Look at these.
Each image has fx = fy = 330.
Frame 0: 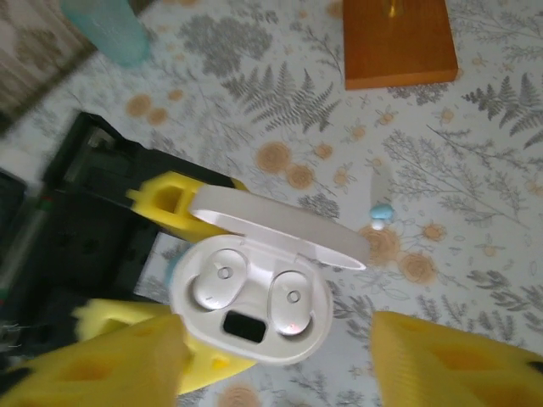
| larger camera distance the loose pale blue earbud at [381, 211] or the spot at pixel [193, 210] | The loose pale blue earbud at [381, 211] |
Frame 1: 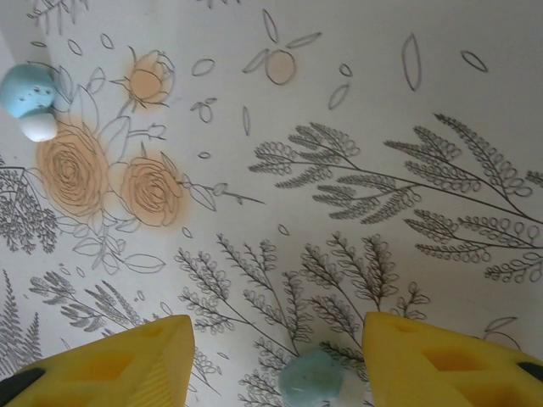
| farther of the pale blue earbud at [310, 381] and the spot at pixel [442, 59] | The pale blue earbud at [310, 381] |
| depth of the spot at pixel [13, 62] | 5.2 in |
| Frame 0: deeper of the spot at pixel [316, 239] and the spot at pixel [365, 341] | The spot at pixel [365, 341] |
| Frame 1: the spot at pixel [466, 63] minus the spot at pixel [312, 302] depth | -1.2 in |
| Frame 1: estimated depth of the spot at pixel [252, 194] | 4.2 in |
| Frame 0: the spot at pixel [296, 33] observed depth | 17.5 in |
